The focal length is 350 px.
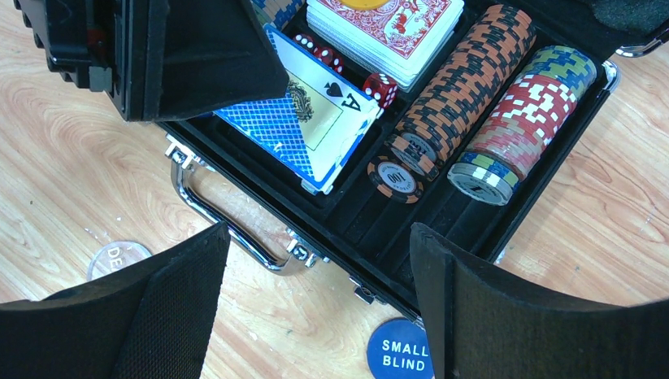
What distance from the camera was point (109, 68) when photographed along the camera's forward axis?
0.118 meters

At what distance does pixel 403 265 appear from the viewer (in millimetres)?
231

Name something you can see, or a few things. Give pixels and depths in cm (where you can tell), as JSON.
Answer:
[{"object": "clear dealer button", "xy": [114, 257]}, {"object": "blue SMALL BLIND button", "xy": [398, 355], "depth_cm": 23.6}]

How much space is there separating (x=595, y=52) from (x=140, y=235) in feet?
1.094

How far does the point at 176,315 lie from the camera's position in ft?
0.323

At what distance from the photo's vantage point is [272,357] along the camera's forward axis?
9.61 inches

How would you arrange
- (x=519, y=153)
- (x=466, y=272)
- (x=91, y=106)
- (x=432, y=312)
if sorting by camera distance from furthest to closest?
(x=91, y=106) → (x=519, y=153) → (x=432, y=312) → (x=466, y=272)

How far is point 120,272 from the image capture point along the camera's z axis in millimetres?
93

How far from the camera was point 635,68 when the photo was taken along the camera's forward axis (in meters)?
0.253

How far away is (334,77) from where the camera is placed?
0.707ft

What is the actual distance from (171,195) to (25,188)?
0.118m

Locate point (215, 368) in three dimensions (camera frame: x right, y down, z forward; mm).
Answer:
(-83, 125, 245)

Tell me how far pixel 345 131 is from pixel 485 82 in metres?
0.091

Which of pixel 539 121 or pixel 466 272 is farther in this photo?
pixel 539 121

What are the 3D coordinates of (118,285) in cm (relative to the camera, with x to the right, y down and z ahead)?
(-5.1, 2.3, 8.2)

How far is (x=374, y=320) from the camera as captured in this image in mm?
243

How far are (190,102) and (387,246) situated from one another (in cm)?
14.3

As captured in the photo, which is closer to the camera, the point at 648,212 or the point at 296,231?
the point at 296,231
